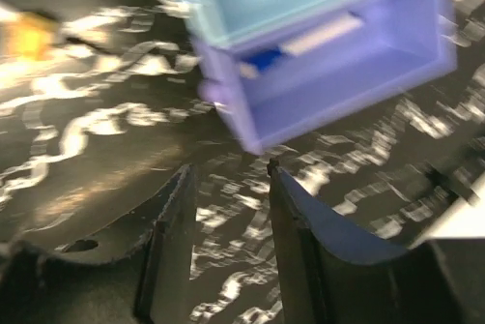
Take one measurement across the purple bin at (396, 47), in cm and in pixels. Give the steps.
True size ~ 18.0 cm
Edge pixels: (210, 101), (444, 35)
Size in the image = sqrt((444 - 210)**2 + (101 - 35)**2) = 243 px
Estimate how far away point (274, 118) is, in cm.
30.9
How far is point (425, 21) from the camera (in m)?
0.28
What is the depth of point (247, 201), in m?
0.36
